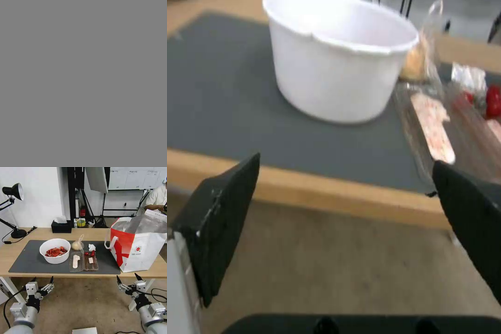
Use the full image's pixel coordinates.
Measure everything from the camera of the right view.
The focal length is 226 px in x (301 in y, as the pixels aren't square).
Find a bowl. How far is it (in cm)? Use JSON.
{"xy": [340, 57], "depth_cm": 25.8}
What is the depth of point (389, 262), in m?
1.07
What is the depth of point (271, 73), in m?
0.39
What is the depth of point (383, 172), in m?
0.28
